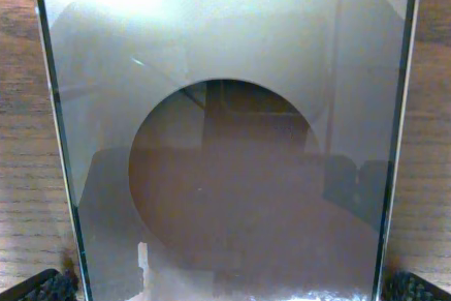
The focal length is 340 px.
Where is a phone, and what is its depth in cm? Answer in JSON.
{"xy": [229, 85], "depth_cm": 7.9}
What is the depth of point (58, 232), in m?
0.093
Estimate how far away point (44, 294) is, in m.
0.086
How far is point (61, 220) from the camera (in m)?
0.092
